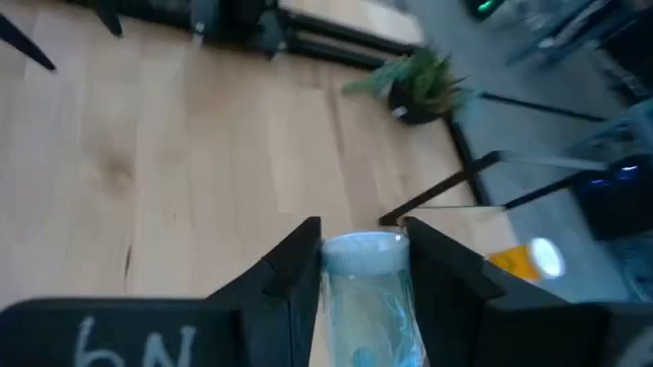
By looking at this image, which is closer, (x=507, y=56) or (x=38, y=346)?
(x=38, y=346)

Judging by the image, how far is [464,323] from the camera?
0.222 feet

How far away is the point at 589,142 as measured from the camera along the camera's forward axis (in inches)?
110.24

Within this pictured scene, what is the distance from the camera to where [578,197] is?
2533 millimetres

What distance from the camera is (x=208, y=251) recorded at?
0.318 m

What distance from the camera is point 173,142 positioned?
351mm

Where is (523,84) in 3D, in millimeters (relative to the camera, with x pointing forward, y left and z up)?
(2969, -1778, 884)

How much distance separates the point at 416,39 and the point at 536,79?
315.0cm

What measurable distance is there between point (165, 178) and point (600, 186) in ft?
10.032

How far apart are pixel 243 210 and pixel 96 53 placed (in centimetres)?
22.9

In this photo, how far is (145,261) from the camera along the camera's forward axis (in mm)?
290

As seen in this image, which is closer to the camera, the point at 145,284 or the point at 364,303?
the point at 364,303

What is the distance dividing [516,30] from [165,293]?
165.70 inches

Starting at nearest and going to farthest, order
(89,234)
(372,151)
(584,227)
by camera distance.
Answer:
(89,234), (372,151), (584,227)

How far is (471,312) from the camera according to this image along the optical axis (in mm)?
65

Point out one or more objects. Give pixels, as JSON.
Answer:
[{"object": "pale clear medicine bottle", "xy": [363, 291]}]

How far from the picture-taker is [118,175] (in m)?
0.311

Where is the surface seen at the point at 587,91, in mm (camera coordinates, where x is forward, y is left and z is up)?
(3578, -2830, 991)
